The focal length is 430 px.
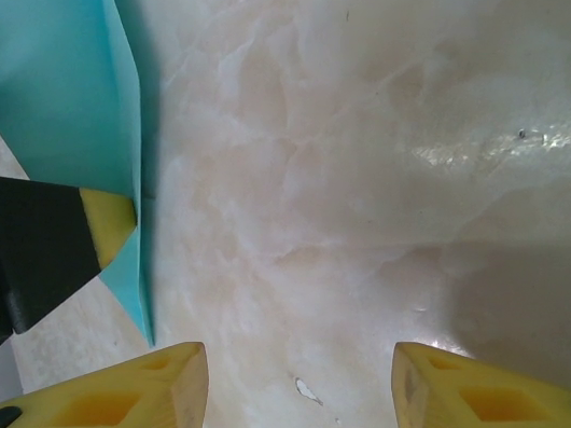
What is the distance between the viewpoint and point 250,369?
164 mm

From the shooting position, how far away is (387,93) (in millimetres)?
96

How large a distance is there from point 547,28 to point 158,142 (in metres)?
0.15

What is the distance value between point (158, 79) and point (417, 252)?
123 millimetres

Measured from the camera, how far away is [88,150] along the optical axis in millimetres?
199

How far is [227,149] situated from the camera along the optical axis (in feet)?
0.47

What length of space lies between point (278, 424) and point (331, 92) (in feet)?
0.40

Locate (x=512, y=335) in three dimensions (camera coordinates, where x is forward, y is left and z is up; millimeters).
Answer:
(87, -47, -25)

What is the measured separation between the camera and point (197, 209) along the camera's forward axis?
0.549 ft

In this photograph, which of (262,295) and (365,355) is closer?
(365,355)

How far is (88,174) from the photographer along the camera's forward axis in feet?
0.66

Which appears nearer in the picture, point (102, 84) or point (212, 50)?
point (212, 50)

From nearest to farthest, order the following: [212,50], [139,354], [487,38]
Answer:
[487,38], [212,50], [139,354]

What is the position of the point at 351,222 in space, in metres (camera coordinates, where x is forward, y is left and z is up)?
(0.112, -0.018, -0.002)

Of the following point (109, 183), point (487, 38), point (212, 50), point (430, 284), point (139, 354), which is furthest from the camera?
point (139, 354)

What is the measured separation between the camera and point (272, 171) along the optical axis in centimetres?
13.1

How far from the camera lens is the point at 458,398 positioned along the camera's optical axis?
6.6 cm

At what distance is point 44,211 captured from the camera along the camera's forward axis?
6.34 inches

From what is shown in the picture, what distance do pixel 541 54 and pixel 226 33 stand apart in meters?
0.09

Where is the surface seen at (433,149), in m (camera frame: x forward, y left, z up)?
(0.091, -0.032, 0.014)

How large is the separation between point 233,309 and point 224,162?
0.187 feet

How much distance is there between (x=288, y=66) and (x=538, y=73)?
0.210 feet
